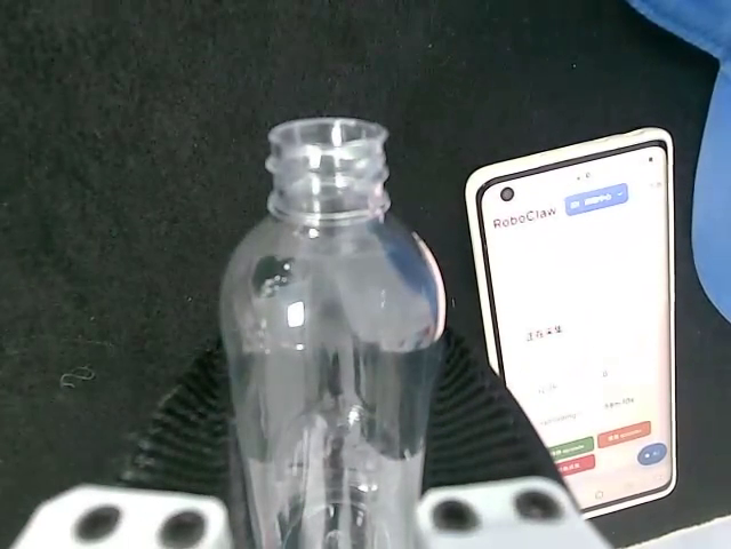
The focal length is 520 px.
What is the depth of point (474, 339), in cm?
20.6
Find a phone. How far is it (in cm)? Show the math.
Location: (578, 332)
Endpoints: (486, 341), (674, 315)
Apparent span = sqrt((674 - 486)^2 + (341 - 315)^2) = 190 px
True span ≈ 7.7 cm
Distance = focal length * true span / apparent span = 520 * 7.7 / 190 = 21.1 cm
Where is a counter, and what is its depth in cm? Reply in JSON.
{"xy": [114, 173], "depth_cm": 17.4}
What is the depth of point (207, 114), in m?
0.173
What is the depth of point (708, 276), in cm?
20.8
